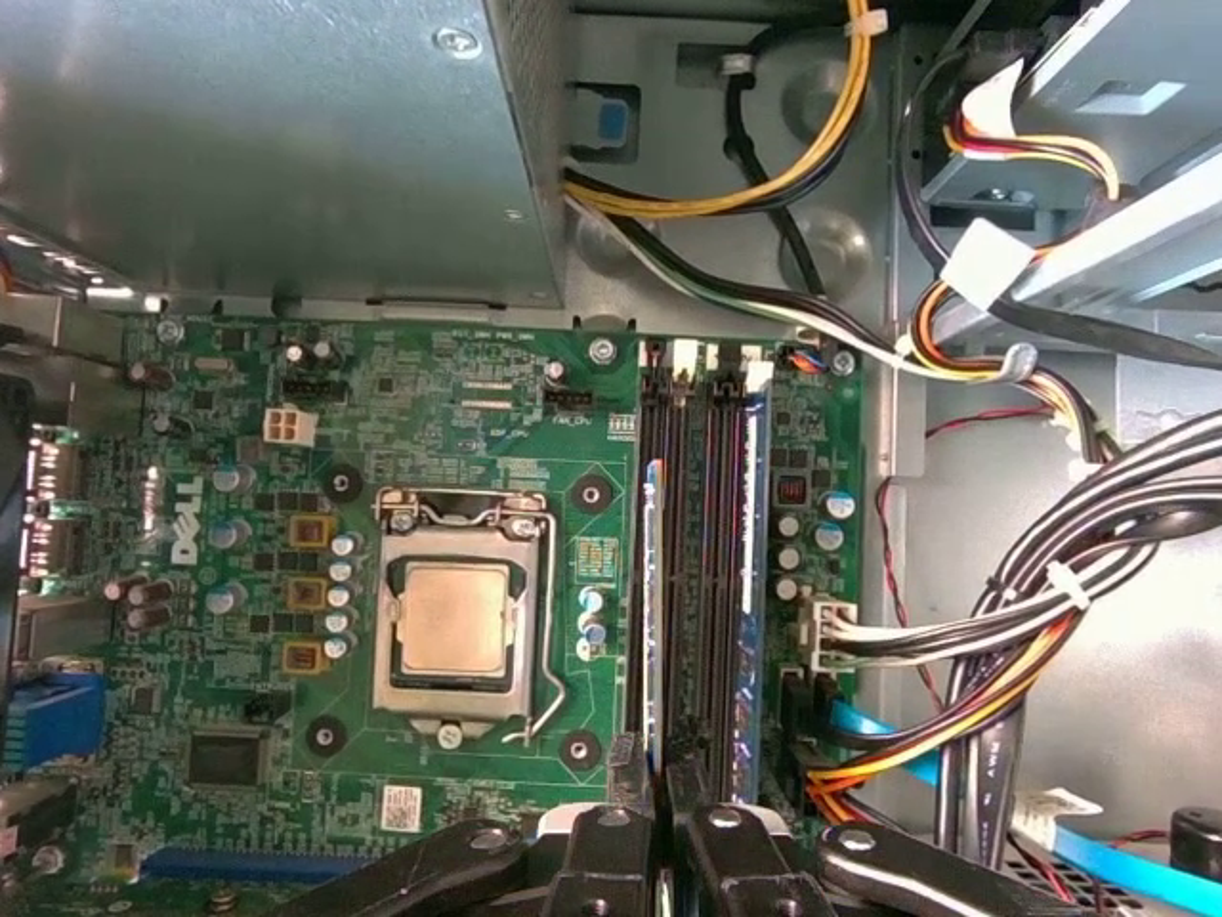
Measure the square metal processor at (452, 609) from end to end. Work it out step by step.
True size ≈ 3.2 cm
Edge pixels: (450, 675), (455, 565)
Size in the image = sqrt((455 - 450)^2 + (675 - 565)^2) = 110 px
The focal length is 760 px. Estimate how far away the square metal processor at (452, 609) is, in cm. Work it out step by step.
Distance from the camera = focal length * true size / size in the image = 760 * 3.2 / 110 = 22.1 cm
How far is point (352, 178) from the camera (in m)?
0.150
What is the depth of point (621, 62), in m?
0.247
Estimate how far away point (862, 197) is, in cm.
24.4
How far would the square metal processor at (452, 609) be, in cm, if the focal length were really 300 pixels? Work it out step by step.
Distance from the camera = focal length * true size / size in the image = 300 * 3.2 / 110 = 8.7 cm
